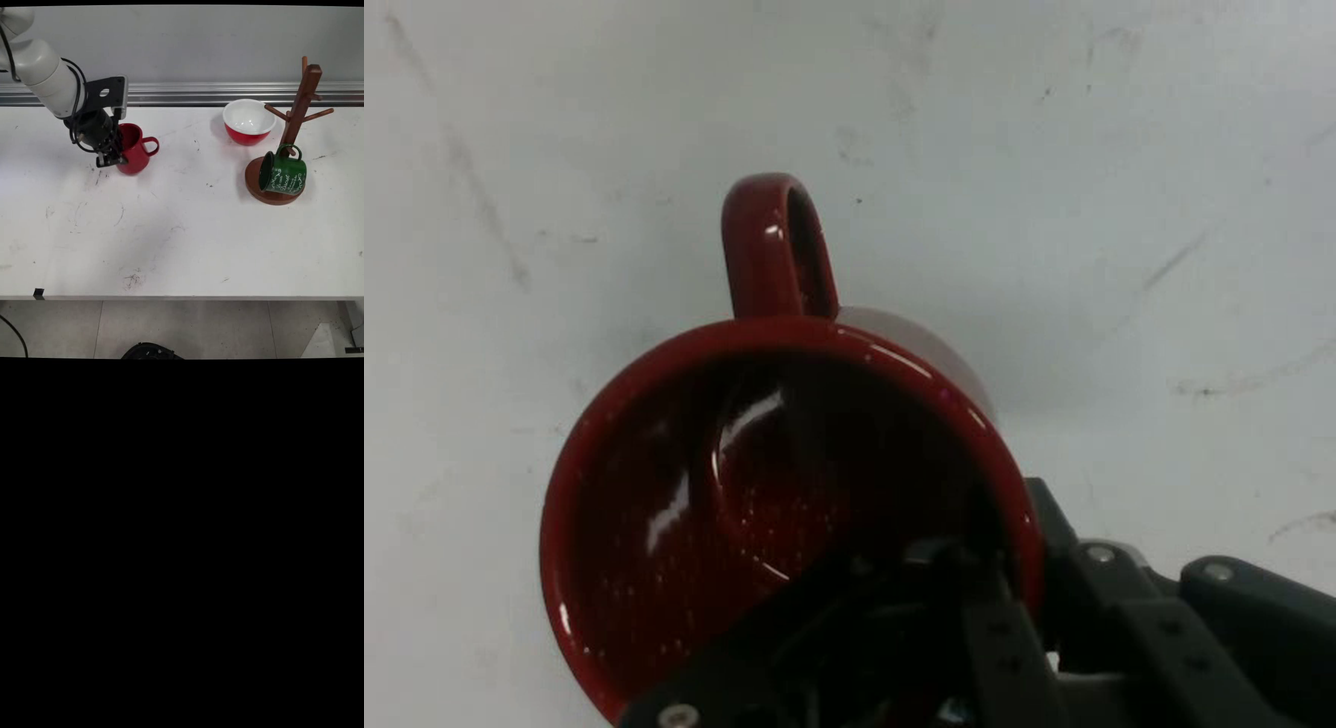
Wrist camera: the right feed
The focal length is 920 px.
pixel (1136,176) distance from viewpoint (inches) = 10.2
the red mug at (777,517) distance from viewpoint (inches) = 8.5
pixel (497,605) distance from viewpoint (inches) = 11.7
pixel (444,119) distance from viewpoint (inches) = 12.2
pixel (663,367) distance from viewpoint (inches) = 6.1
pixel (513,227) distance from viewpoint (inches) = 11.9
